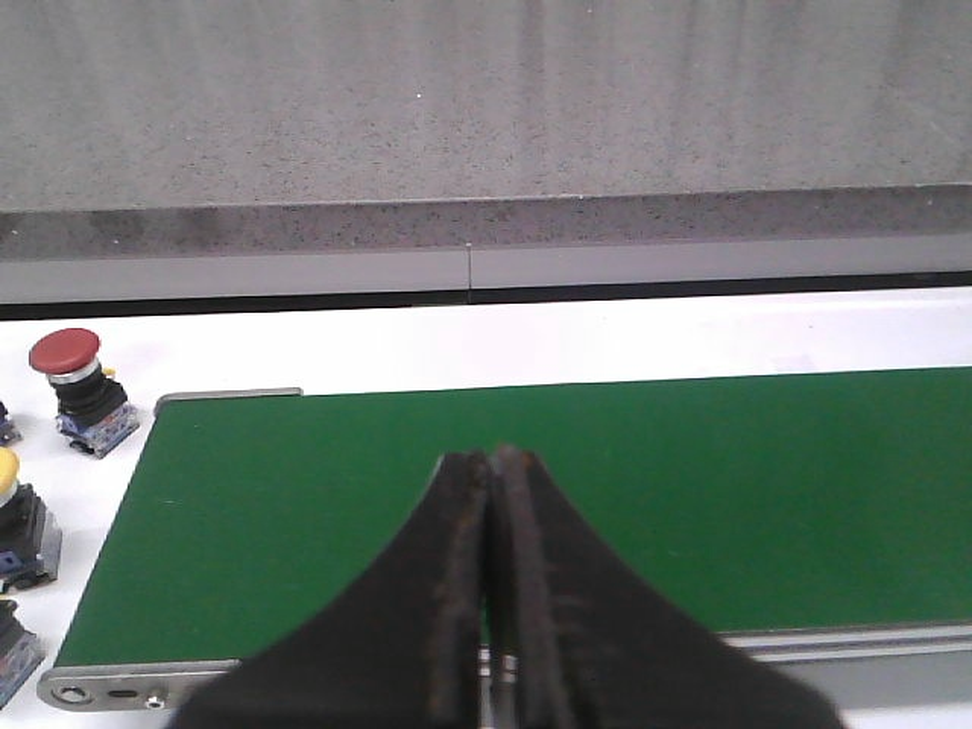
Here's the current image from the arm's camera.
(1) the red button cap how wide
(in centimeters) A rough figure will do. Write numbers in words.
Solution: Four centimetres
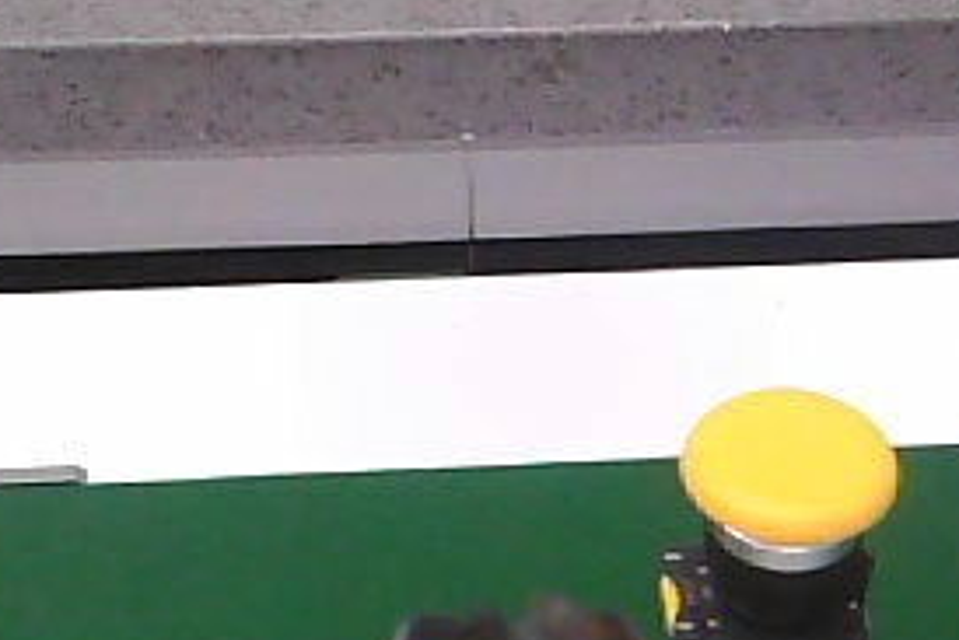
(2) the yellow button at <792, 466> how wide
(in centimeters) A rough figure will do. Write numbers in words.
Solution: Four centimetres
